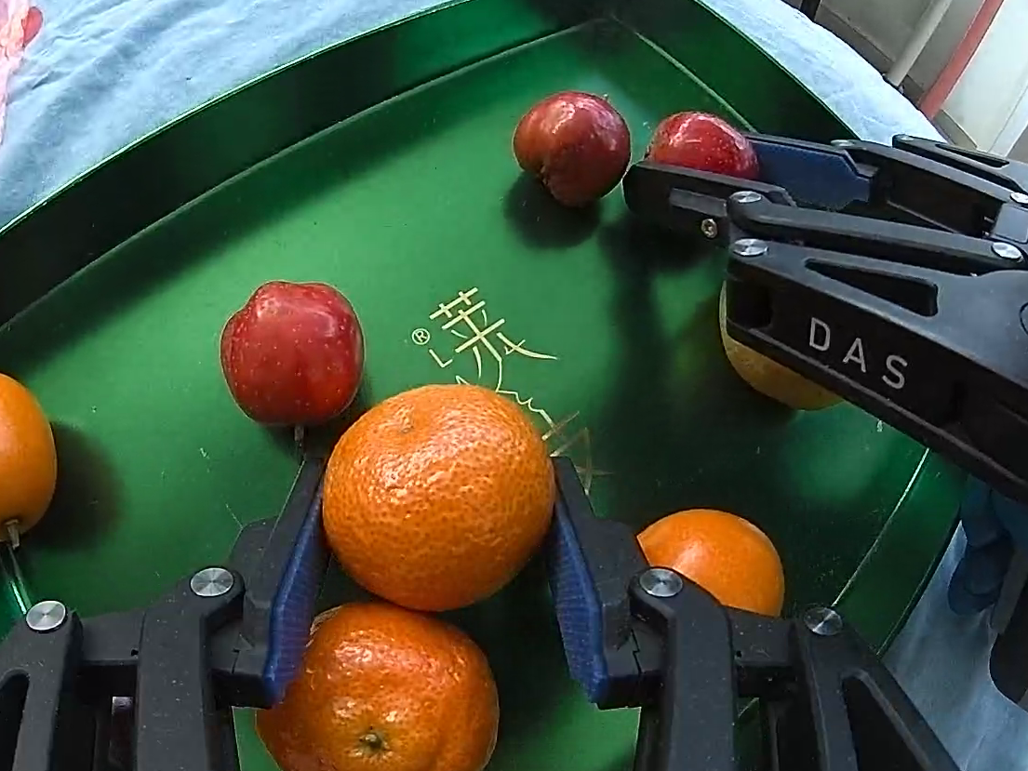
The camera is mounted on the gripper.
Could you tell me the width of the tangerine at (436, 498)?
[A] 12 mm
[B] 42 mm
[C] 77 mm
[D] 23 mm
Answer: [B]
